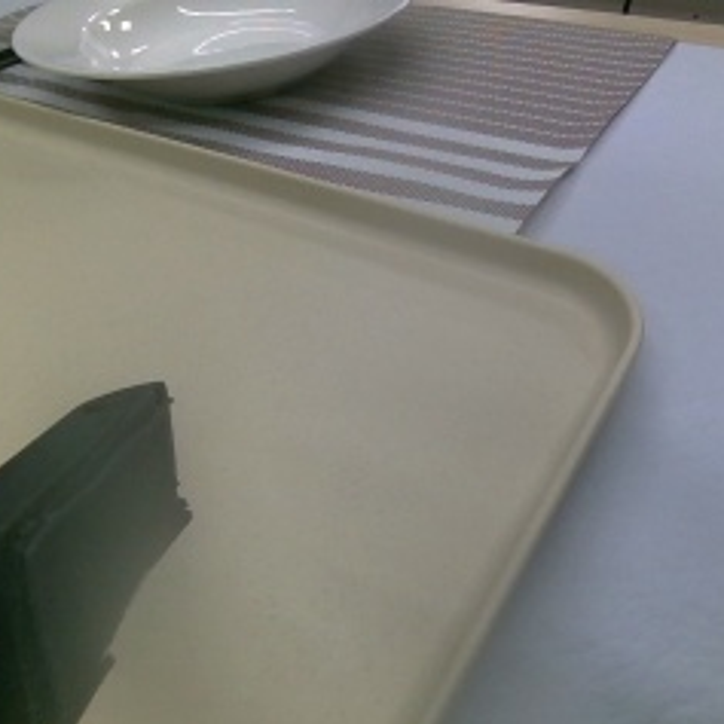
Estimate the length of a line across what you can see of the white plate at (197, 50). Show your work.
Physical size ≈ 15.5 cm
Edges: (16, 50), (340, 50)
Apparent size = 340 - 16 = 324 px
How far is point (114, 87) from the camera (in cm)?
35.1
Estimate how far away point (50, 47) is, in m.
0.33
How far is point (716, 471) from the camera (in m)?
0.16
